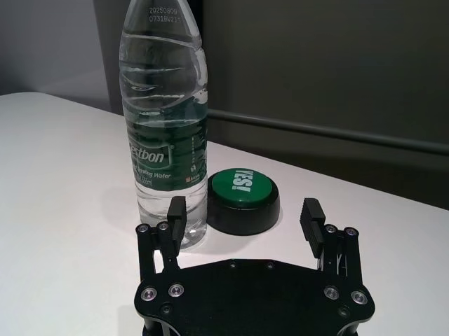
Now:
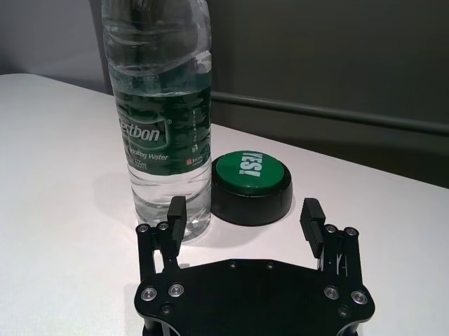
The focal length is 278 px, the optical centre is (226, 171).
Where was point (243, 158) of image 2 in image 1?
[236, 175]
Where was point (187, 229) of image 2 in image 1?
[185, 237]
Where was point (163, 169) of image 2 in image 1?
[165, 185]
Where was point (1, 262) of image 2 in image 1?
[22, 266]
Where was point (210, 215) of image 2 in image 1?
[206, 226]
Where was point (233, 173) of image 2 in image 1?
[227, 189]
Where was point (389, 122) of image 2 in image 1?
[375, 139]
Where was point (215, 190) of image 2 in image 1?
[210, 204]
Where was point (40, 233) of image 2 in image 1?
[54, 241]
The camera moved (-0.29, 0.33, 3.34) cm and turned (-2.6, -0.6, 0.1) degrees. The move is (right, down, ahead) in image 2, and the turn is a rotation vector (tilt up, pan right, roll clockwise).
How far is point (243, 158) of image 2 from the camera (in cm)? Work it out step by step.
Match in image 1: (236, 175)
Lens distortion: small
Without the rotation = (236, 175) rotated by (2.6, 0.6, -0.1) degrees = (239, 162)
Shift in x = 239 - 243 = -4 px, too small to triangulate
Depth by eye ≈ 27.4 cm
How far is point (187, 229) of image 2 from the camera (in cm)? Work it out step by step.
Match in image 1: (185, 237)
Lens distortion: small
Without the rotation = (185, 237) rotated by (2.6, 0.6, -0.1) degrees = (188, 224)
Shift in y = 224 - 229 = -5 px, too small to triangulate
Depth by eye ≈ 22.3 cm
